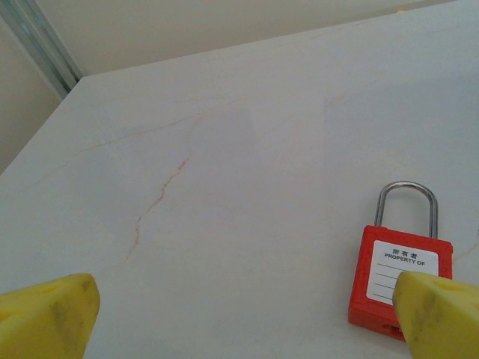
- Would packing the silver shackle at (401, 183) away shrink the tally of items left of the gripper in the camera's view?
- no
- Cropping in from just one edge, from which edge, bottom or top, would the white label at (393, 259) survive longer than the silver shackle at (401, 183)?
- top
